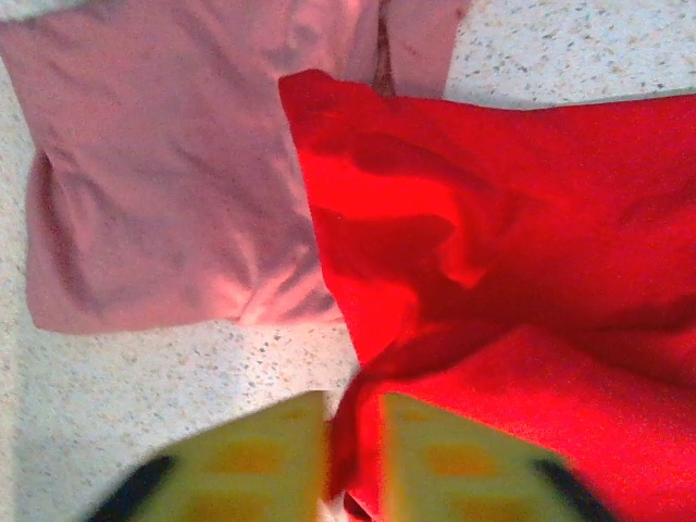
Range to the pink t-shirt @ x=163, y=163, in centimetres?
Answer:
Approx. 23.9 centimetres
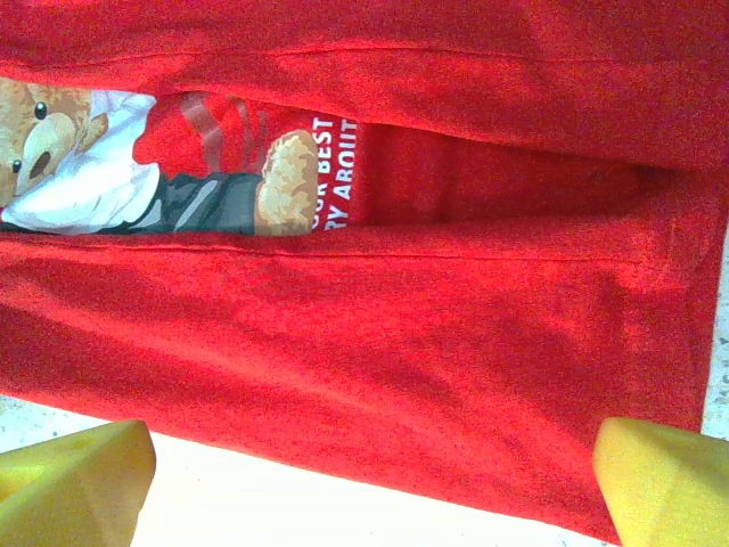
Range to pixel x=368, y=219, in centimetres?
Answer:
Approx. 18.9 centimetres
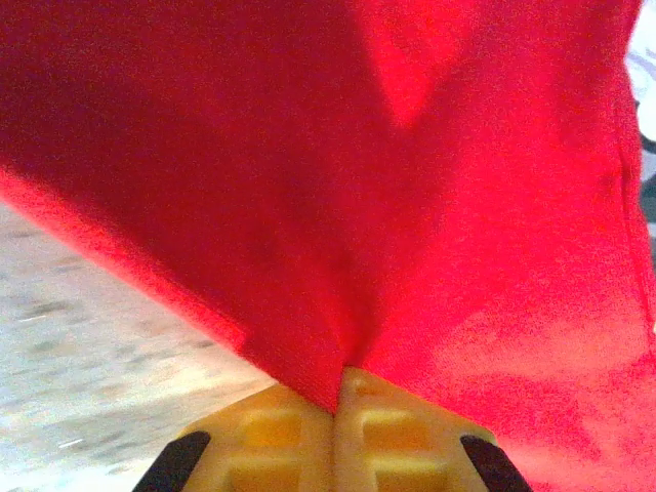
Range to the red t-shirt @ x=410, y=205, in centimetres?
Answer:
Approx. 8.0 centimetres
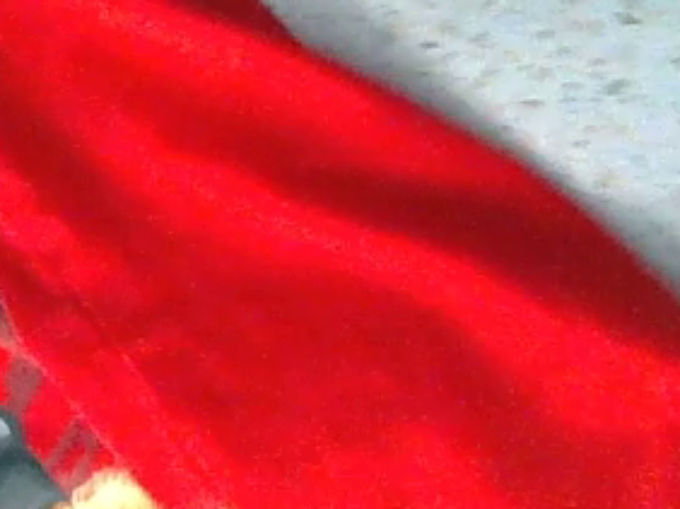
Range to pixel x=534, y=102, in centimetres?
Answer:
Approx. 18.2 centimetres
